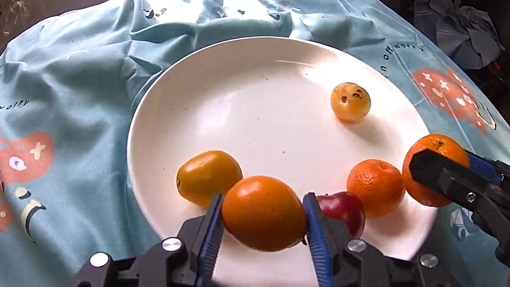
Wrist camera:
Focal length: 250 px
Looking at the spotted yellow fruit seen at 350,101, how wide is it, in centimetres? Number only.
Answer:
3.9
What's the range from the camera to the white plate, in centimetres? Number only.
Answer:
25.0
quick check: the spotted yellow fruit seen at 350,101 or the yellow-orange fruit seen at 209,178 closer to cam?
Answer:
yellow-orange fruit
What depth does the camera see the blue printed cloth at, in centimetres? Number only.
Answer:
19.5
